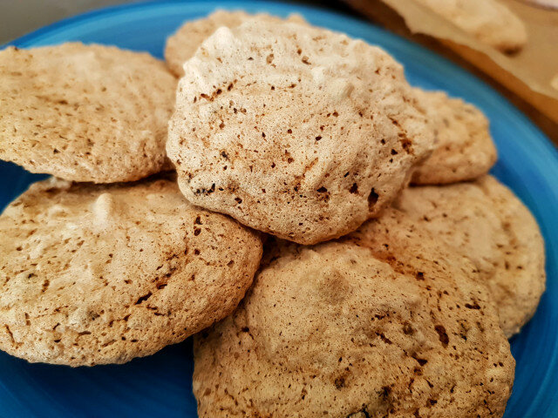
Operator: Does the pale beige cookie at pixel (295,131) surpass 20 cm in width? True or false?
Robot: false
